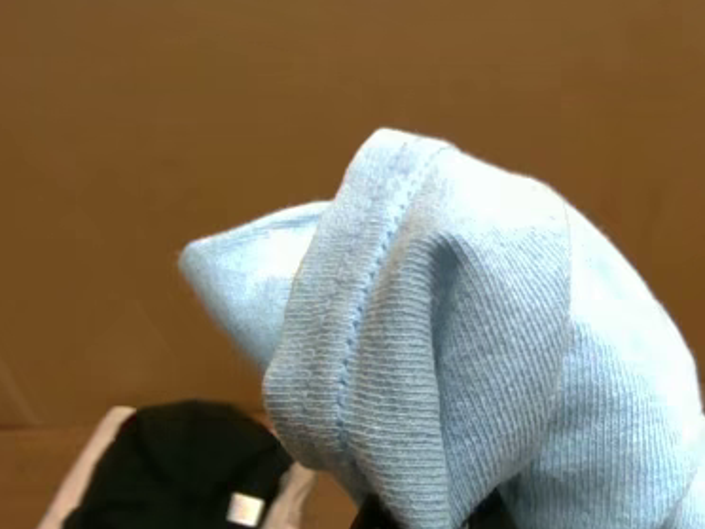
Q: Quick one: depth of pixel (256, 95)? Roughly is fine.
A: About 62cm
Q: What depth would a depth sensor at the camera report for pixel (201, 412)? Roughly is fine.
A: About 73cm
Q: Range to pixel (692, 84)? Roughly is fine.
A: About 61cm
